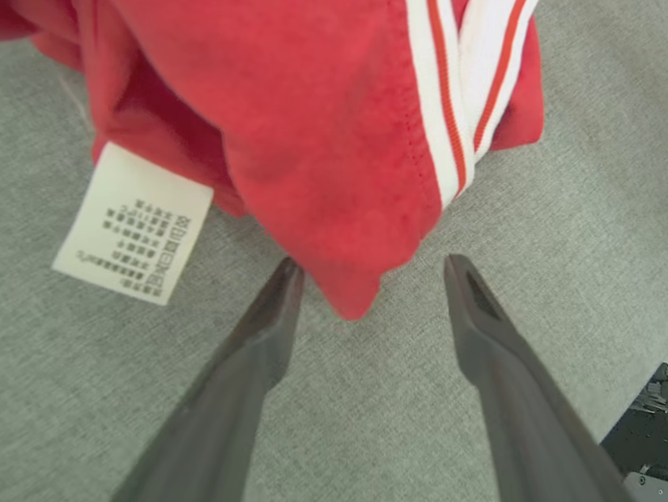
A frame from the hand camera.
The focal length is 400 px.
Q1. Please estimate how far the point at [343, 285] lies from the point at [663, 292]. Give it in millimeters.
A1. ~161 mm.

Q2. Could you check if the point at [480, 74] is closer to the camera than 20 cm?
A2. Yes.

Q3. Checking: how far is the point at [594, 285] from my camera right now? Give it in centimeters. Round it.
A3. ~16 cm.

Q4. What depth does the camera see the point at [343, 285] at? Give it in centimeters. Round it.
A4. ~10 cm.

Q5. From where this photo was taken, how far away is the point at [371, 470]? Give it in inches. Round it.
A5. ~5 in.

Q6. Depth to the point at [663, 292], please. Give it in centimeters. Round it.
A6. ~16 cm.

